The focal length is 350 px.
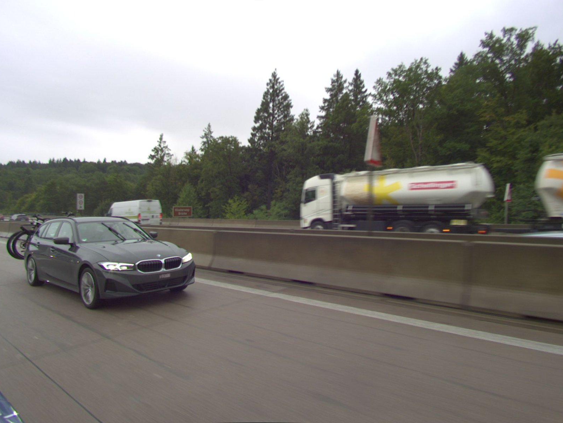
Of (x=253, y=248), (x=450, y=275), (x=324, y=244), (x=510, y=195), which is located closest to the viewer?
(x=450, y=275)

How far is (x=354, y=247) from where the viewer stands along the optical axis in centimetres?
684

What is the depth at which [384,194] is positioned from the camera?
58.9 ft

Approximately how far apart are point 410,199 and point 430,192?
95 cm

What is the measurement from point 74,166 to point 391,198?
204 ft

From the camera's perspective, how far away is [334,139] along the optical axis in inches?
2571

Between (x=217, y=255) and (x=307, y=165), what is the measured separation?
5062cm

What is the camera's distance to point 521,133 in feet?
149

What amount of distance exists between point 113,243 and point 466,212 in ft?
49.2

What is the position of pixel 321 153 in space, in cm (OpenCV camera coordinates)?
(736, -1057, 6619)

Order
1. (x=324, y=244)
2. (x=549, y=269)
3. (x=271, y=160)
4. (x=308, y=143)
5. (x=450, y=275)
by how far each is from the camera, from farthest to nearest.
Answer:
1. (x=271, y=160)
2. (x=308, y=143)
3. (x=324, y=244)
4. (x=450, y=275)
5. (x=549, y=269)

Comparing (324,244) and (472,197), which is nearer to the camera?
(324,244)

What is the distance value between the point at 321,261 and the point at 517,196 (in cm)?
1165

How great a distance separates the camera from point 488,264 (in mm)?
5495

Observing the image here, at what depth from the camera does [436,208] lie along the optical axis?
54.3 feet

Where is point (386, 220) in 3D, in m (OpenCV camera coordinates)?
(5.63, 0.46, 19.32)

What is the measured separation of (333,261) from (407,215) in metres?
12.0

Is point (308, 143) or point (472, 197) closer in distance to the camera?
point (472, 197)

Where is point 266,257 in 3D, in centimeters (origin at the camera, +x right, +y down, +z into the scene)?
(-36, 104, 809)

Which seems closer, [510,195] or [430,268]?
[430,268]

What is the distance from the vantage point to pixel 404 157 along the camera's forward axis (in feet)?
173

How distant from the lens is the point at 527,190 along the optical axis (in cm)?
1454

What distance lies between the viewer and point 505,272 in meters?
5.34
